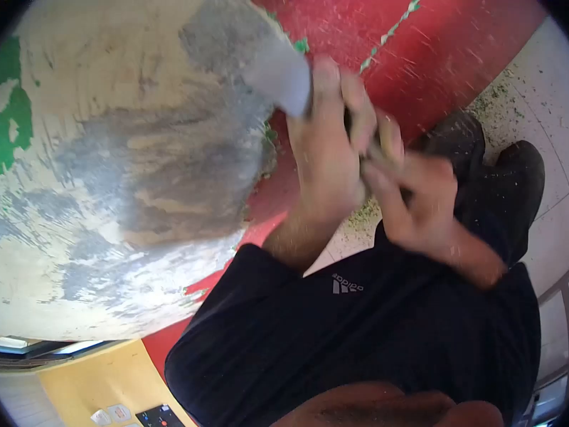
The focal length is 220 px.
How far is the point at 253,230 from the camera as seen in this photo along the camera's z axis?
454 mm

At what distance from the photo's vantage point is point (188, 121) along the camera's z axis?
0.443 feet

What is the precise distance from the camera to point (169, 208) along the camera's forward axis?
0.702 ft

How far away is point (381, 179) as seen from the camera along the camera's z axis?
0.149 metres

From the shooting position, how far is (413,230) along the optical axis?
0.485 ft

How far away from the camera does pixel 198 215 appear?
0.262 metres

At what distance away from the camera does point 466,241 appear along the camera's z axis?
0.553 ft
